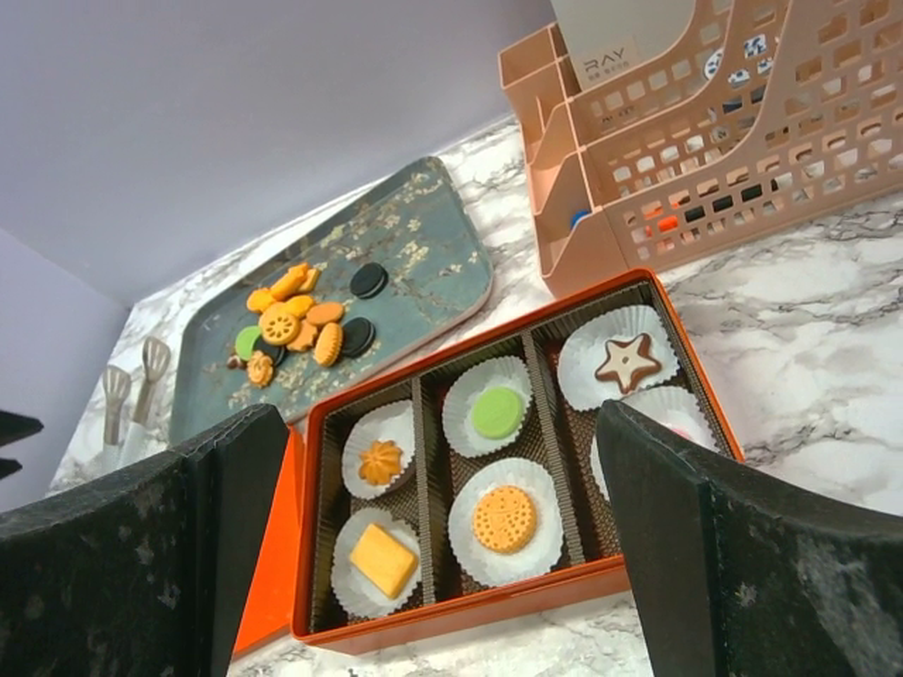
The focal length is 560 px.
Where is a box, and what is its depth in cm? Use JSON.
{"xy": [449, 600], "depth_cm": 34.2}
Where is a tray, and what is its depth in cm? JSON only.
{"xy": [412, 226], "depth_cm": 68.2}
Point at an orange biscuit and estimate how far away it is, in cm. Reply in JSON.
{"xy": [328, 346], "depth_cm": 59.3}
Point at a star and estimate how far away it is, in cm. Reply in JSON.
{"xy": [628, 363], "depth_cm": 41.9}
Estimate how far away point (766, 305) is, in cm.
40.4
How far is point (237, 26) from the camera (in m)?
0.637
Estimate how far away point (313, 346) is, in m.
0.635
